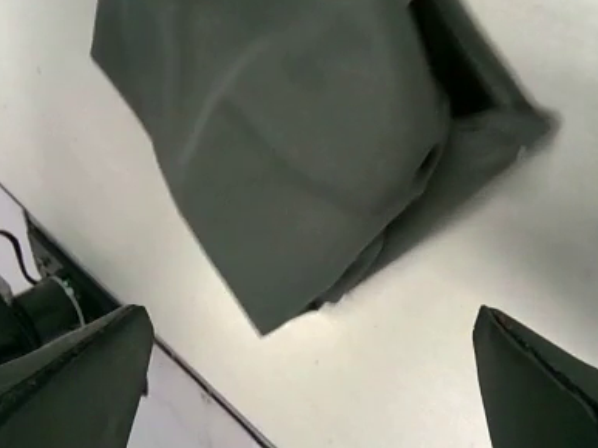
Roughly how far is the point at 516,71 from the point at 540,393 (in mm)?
141

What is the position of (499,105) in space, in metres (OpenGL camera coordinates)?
(0.072, 0.042, -0.213)

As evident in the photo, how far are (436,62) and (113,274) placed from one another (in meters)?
0.44

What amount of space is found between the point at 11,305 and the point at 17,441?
58.6 cm

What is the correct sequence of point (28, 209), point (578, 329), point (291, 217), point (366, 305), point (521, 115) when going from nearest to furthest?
point (521, 115) < point (578, 329) < point (291, 217) < point (366, 305) < point (28, 209)

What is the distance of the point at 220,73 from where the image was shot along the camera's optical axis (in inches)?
11.01

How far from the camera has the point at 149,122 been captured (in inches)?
13.72

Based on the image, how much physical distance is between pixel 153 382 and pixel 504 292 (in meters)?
0.45

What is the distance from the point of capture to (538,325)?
245mm

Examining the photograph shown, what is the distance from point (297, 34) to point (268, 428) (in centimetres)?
33.6

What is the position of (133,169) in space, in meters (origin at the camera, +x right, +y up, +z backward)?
(-0.122, 0.040, -0.460)

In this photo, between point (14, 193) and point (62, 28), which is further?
point (14, 193)

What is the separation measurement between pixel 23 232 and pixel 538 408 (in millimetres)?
722

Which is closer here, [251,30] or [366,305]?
[251,30]

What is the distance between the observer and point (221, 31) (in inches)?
10.70

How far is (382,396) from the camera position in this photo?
346 mm

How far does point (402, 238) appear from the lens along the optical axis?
27.9 centimetres

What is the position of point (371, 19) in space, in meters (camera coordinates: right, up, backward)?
(0.026, 0.071, -0.212)

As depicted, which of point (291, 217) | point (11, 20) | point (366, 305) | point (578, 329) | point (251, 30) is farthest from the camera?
point (11, 20)

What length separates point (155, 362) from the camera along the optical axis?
59.1 cm

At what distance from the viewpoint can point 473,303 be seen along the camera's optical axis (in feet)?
0.87

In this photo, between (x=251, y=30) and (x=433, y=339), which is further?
(x=433, y=339)

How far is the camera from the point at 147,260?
511mm
